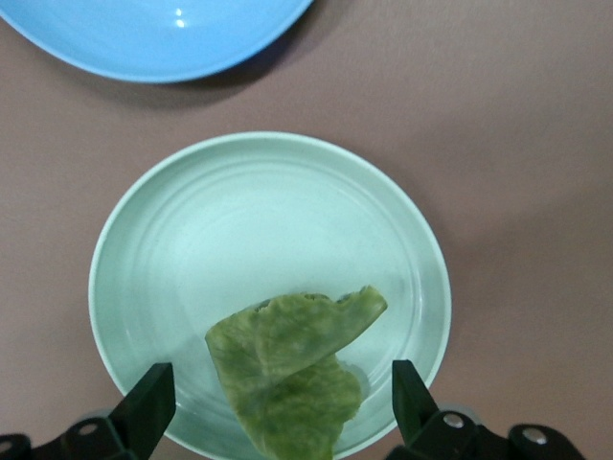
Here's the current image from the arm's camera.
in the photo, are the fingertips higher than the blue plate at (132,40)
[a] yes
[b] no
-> b
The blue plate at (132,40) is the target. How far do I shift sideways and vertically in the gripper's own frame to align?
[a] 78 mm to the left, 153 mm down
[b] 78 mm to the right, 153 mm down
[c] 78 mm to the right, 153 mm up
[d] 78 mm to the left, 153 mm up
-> d
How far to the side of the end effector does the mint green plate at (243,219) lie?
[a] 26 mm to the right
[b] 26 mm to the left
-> b
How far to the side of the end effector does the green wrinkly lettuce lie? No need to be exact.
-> 2 mm to the right.
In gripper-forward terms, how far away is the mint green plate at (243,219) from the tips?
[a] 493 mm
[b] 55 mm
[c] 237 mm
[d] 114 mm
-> b
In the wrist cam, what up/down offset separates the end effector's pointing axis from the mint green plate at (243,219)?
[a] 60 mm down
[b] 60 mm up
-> b
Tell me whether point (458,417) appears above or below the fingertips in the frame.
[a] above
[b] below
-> b
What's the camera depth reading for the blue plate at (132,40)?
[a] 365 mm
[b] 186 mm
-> b
